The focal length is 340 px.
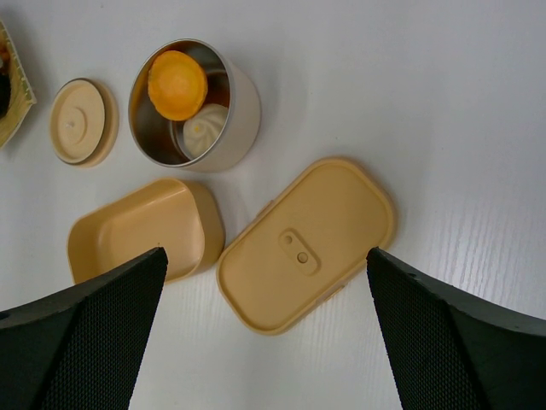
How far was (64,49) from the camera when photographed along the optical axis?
450mm

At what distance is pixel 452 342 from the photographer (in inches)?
3.16

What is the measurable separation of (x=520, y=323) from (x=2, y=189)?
0.64m

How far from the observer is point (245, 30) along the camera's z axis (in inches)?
13.44

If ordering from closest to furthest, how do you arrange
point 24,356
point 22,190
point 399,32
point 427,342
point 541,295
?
point 24,356 → point 427,342 → point 541,295 → point 399,32 → point 22,190

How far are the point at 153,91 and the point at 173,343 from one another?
0.27 meters

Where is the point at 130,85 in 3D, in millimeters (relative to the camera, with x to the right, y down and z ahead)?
(-172, -148, 402)

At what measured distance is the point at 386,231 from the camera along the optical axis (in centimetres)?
27.7

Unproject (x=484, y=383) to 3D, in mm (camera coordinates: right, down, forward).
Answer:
(44, 37, 69)

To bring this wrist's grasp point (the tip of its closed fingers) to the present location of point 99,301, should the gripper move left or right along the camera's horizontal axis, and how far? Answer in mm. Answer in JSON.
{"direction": "left", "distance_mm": 44}

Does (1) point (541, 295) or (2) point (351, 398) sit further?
(2) point (351, 398)

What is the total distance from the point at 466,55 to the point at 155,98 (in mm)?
271

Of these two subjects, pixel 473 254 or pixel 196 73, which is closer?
pixel 473 254

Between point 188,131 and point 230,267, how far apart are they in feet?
0.46

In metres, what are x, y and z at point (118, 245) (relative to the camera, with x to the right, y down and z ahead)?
(-0.186, 0.045, 0.400)

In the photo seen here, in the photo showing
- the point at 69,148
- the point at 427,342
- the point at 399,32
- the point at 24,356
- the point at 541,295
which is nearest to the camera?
the point at 24,356

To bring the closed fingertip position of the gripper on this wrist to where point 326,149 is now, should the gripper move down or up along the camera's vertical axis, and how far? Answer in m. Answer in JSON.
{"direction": "up", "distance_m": 0.073}

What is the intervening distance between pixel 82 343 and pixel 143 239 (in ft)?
1.04

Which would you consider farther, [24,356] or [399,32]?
[399,32]

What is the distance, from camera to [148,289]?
126mm

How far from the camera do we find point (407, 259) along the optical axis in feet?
0.92

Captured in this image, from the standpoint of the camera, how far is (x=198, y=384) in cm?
36.1

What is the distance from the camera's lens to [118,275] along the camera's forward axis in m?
0.11

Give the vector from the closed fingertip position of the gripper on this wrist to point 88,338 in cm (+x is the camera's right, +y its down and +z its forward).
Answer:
(-4.4, 1.3, -6.4)

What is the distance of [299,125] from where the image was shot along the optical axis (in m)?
0.32

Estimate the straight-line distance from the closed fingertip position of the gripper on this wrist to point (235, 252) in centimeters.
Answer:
19.3

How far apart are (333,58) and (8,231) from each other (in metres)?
0.52
